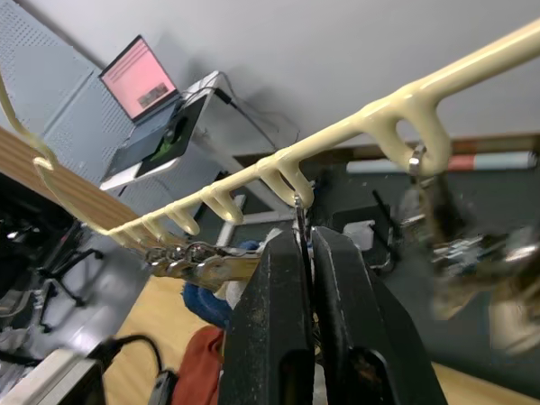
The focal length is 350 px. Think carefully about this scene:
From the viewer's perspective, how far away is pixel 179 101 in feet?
3.660

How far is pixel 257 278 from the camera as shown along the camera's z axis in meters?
0.076

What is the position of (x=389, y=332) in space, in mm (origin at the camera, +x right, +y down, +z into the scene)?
(21, 23, 61)

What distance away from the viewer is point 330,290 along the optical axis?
7.0cm

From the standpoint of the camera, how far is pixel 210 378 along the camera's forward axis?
41.8 centimetres

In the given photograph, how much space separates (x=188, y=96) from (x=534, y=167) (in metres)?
1.026

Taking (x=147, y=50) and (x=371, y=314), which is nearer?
(x=371, y=314)

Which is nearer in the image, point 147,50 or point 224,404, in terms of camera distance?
point 224,404

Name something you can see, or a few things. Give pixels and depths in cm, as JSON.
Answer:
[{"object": "small metal clips", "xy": [299, 225], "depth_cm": 9.9}]

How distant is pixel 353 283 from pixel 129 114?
4.300 feet

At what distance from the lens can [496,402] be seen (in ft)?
0.906

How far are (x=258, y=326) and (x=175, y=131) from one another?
99.8 centimetres

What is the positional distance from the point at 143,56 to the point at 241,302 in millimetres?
1187

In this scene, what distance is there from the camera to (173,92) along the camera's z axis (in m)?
1.123

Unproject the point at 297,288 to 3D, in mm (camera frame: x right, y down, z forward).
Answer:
(5, 17, 70)

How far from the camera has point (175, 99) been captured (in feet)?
3.716

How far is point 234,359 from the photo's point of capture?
62mm
